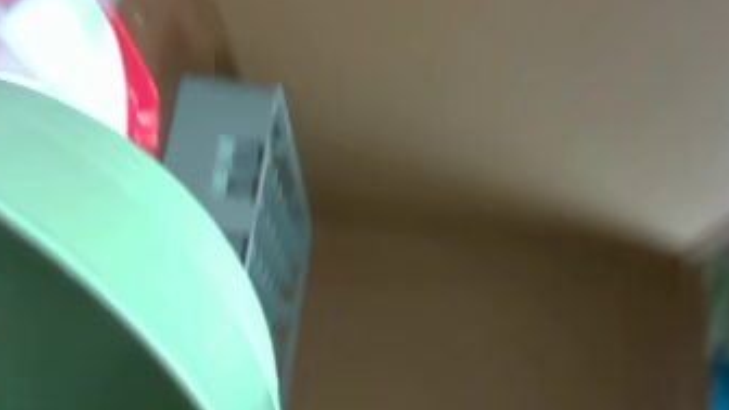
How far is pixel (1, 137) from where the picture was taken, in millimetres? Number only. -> 78
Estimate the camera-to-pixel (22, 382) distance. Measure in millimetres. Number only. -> 131
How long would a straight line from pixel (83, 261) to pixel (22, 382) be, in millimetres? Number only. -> 77
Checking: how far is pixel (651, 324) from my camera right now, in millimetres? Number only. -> 1168
